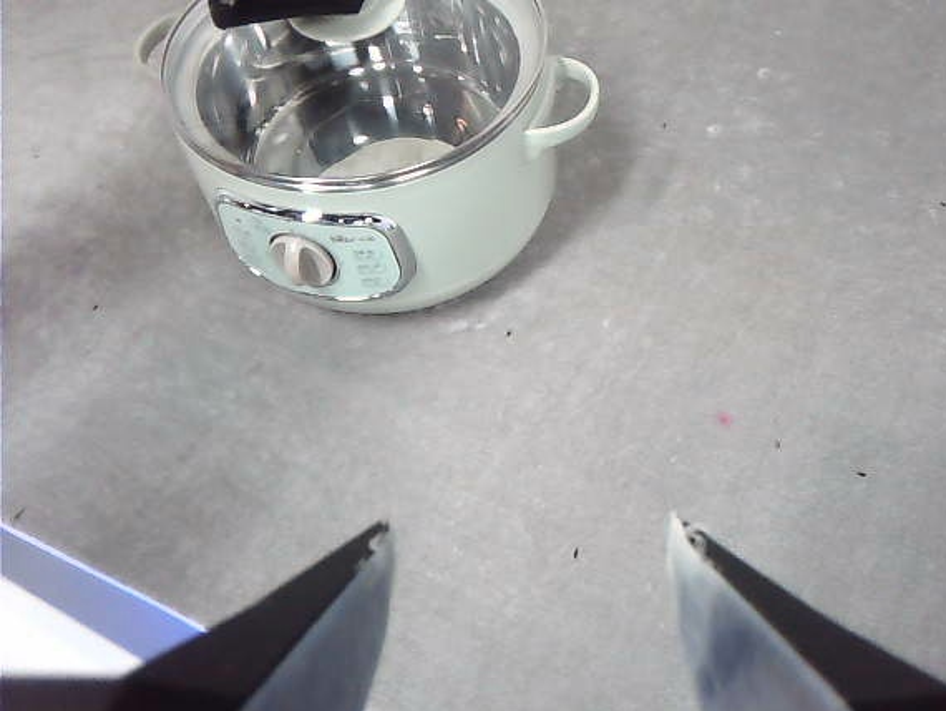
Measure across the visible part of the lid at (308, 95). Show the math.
True size ≈ 21.8 cm
Edges: (168, 95), (530, 95)
Size in the image = 530 − 168 = 362 px
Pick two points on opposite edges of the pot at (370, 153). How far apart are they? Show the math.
True size ≈ 22.4 cm
Edges: (186, 156), (555, 156)
Size in the image = 555 − 186 = 369 px
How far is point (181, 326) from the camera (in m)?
0.528
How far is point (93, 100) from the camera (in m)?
0.639
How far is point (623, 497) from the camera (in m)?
0.462
